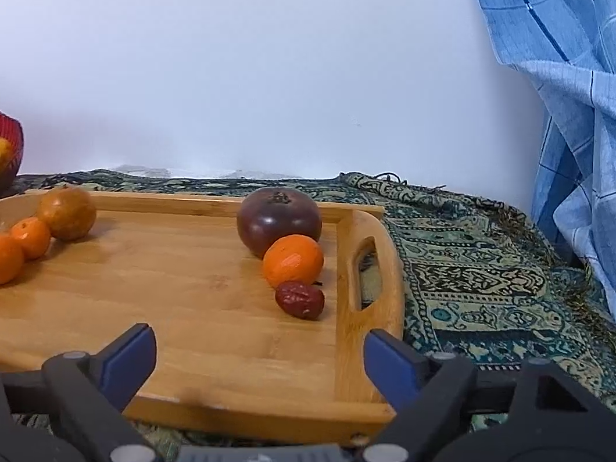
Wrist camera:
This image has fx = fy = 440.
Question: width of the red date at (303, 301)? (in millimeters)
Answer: 21 mm

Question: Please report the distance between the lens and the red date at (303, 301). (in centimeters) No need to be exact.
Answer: 25 cm

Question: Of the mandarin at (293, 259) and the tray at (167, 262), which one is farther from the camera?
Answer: the tray

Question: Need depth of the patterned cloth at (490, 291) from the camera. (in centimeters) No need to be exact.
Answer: 30 cm

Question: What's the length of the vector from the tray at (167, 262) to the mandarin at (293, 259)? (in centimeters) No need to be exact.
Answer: 11 cm

